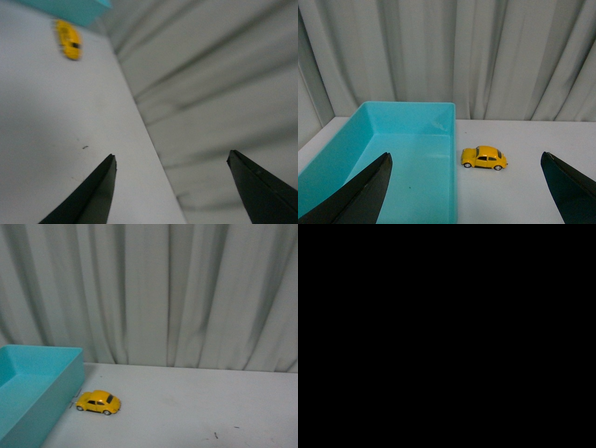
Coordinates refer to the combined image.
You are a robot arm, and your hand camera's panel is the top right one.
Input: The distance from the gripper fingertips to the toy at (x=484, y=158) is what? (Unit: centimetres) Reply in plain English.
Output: Measured from the fingertips, the toy at (x=484, y=158) is 30.9 cm away.
